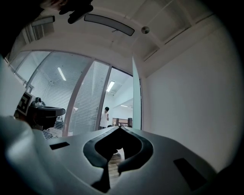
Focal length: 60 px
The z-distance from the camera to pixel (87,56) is 1.042m.
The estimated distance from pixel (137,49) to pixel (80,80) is 2.389m.
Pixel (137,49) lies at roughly 1.904m from the camera.
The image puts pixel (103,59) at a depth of 1.227m.
